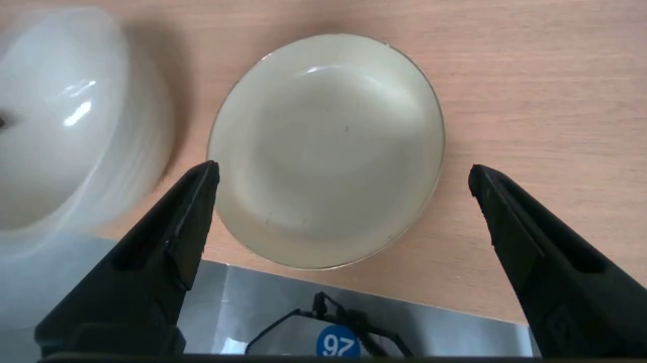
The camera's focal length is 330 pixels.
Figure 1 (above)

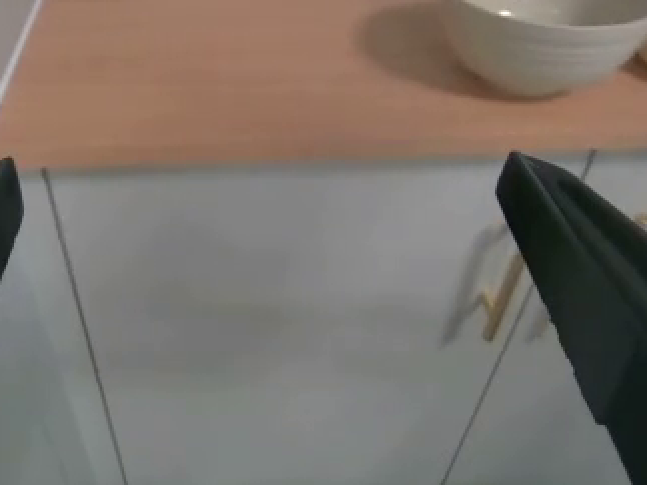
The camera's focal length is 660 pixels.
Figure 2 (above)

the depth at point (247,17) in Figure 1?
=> approximately 28.9 cm
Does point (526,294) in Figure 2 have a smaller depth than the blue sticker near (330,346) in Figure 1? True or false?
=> true
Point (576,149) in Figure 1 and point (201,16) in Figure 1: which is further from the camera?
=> point (201,16) in Figure 1
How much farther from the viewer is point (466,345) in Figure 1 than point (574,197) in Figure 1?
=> approximately 65.2 cm
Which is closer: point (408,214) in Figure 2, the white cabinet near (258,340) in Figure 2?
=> point (408,214) in Figure 2
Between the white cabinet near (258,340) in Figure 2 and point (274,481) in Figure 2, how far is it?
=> approximately 28.3 cm
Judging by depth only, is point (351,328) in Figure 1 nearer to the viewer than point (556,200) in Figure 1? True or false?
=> false
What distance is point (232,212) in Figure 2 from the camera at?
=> approximately 46.6 cm
